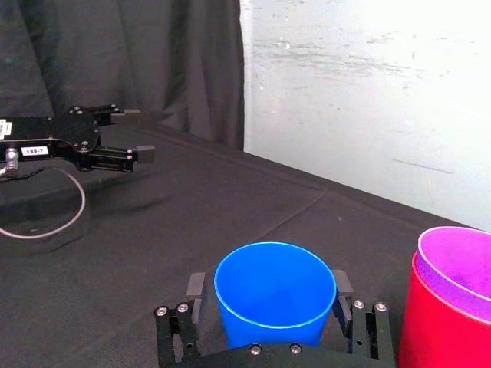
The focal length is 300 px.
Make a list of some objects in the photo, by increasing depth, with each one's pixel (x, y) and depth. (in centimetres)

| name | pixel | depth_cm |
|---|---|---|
| red cup | [436, 333] | 15.5 |
| purple cup | [455, 262] | 18.9 |

